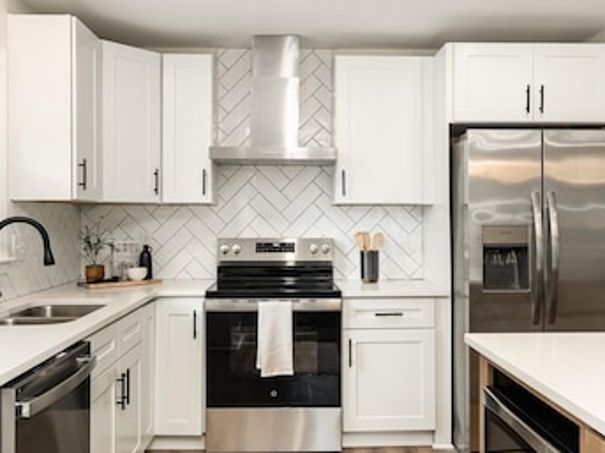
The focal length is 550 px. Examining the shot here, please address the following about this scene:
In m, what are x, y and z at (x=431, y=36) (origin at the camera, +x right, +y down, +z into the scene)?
(0.83, -1.24, 3.53)

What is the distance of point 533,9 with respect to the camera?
10.1 ft

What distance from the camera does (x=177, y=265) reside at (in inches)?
151

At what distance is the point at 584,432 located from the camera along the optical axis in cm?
123

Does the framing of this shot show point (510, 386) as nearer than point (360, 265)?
Yes

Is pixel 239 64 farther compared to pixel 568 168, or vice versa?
pixel 239 64

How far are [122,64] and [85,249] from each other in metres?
1.29

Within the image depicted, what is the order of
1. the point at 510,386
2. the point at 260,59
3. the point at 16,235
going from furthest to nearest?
the point at 260,59
the point at 16,235
the point at 510,386

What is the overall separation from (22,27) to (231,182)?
1.56 metres

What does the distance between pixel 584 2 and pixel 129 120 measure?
8.85 feet

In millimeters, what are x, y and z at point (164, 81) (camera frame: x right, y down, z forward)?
(-888, -936, 3537)

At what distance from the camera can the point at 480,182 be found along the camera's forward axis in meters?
3.04

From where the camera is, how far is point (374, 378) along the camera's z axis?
3284 mm

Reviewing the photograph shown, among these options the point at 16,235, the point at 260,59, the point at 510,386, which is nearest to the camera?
the point at 510,386

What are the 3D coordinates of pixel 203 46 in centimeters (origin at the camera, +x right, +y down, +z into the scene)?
(-68, -124, 375)

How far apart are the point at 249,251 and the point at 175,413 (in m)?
1.10

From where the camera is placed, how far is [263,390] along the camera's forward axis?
3196 millimetres

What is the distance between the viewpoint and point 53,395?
170 cm

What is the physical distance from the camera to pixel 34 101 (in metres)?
2.82

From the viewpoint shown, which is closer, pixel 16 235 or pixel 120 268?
pixel 16 235

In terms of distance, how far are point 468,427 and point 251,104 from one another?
7.70ft

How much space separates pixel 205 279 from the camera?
12.4 ft

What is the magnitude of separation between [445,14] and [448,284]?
5.21 ft
